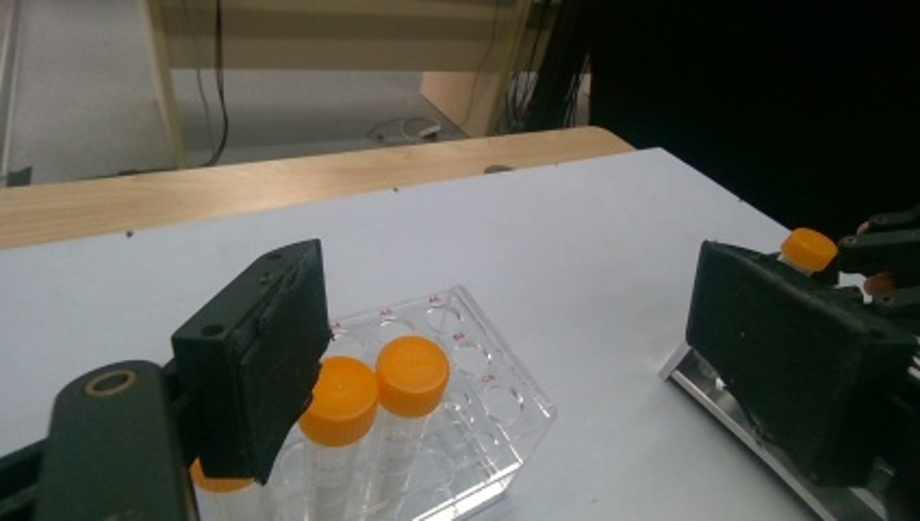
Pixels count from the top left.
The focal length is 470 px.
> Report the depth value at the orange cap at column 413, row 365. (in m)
0.132
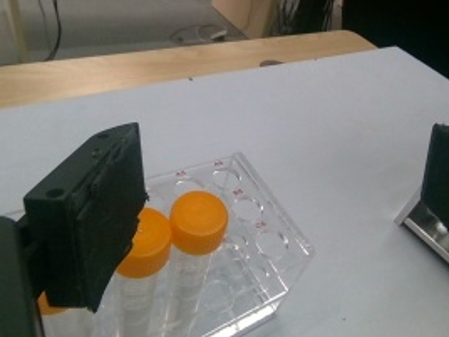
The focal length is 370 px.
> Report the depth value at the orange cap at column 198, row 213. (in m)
0.129
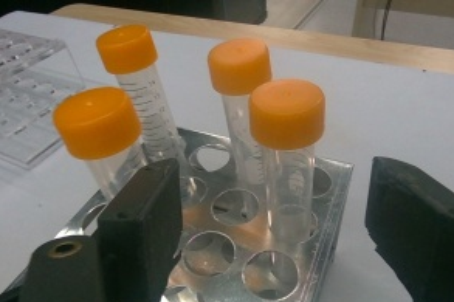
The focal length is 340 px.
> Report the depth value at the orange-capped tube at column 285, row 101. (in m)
0.091
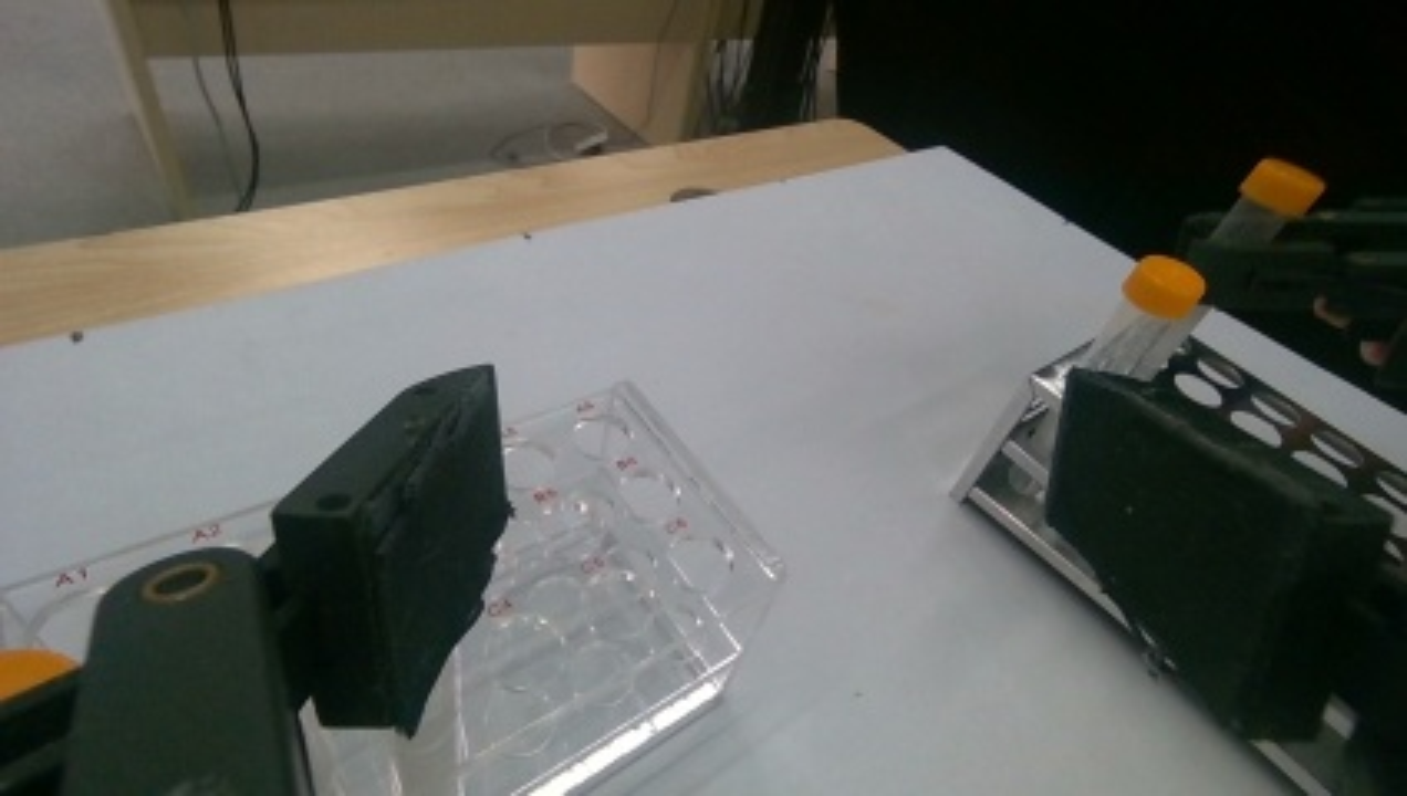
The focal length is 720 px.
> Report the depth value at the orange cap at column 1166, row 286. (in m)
0.224
